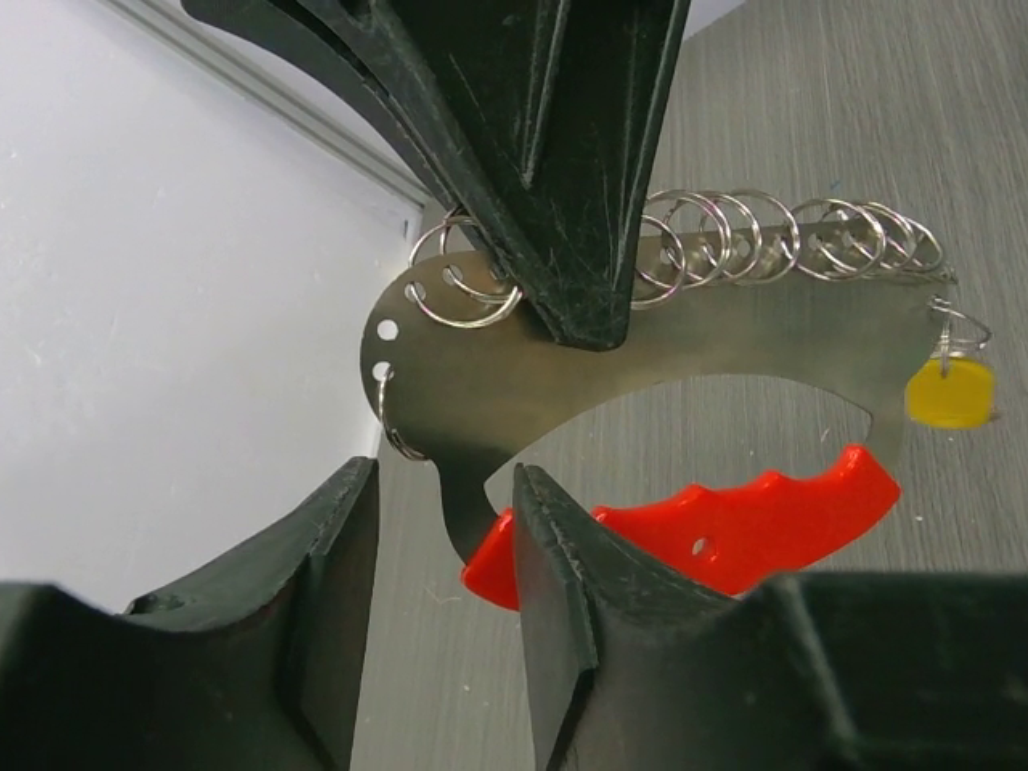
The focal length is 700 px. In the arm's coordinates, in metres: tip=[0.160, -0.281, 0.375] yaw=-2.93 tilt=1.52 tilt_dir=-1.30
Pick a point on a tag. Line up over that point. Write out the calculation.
Tag: at (948, 397)
Where the gripper would land: (442, 472)
Error right in the image ≈ 0.076 m
Error up in the image ≈ 0.032 m
Image right, in the arm's axes = (cos(yaw), sin(yaw)) = (cos(-2.93), sin(-2.93)) = (-0.978, -0.210)
Image up, in the arm's axes = (-sin(yaw), cos(yaw)) = (0.210, -0.978)
Move = error right × image right + error up × image up = 0.076 × (-0.978, -0.210) + 0.032 × (0.210, -0.978) = (-0.068, -0.047) m
New position = tip + move = (0.160, -0.281) + (-0.068, -0.047) = (0.092, -0.328) m
Distance to move = √((-0.068)² + (-0.047)²) = 0.083 m
Lined up to begin with (within 0.02 m)? 0.083 ≥ 0.02, so no
